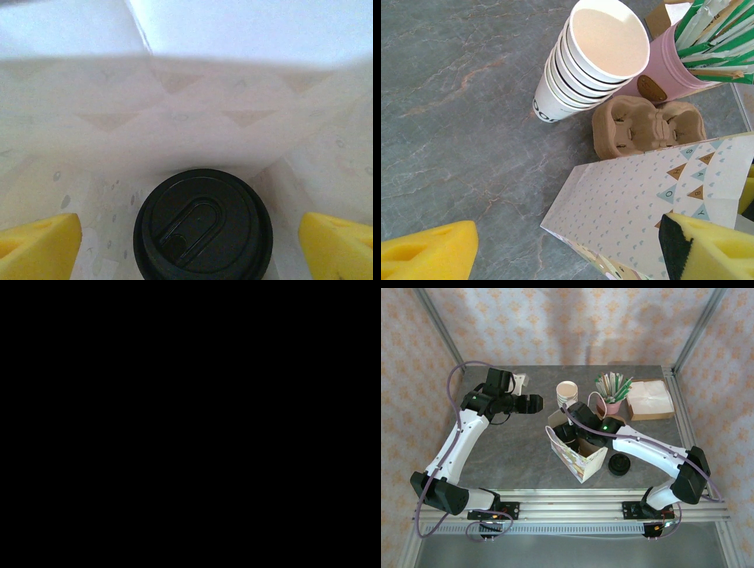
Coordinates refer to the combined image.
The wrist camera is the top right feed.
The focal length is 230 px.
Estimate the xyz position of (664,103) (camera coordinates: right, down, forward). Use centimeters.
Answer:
(17.5, -6.6, 39.9)

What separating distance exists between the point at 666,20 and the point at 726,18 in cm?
25.6

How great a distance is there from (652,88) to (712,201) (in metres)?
0.264

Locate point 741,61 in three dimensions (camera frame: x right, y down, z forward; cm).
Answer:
(20.0, -8.9, 25.7)

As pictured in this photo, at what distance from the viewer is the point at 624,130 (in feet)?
1.302

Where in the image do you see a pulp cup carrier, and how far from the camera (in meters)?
[646, 125], 0.380 meters

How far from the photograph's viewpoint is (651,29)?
523mm

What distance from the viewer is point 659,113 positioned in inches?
15.38

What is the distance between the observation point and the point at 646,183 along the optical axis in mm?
191

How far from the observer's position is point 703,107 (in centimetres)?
54.9

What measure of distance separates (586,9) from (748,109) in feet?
2.262

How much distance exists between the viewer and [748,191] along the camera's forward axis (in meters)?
0.192

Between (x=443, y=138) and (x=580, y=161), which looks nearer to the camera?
(x=443, y=138)

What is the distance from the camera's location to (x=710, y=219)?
0.436 ft

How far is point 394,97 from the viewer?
30.8 cm

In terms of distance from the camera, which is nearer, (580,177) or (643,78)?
(580,177)

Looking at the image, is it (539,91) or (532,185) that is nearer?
(539,91)

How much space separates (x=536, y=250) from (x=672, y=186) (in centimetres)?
24.7
